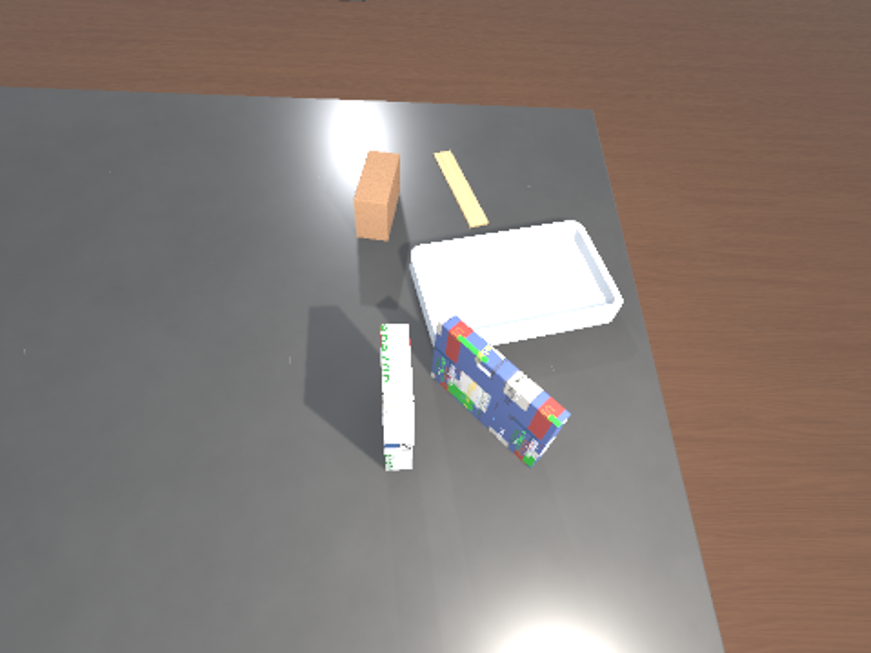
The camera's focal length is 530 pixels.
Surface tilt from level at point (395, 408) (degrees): 0
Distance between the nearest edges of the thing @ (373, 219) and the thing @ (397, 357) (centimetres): 18.6
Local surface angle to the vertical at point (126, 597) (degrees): 90
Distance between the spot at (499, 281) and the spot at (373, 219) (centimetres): 15.5
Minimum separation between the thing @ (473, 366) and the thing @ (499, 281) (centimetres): 1.5
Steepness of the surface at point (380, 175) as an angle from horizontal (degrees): 0
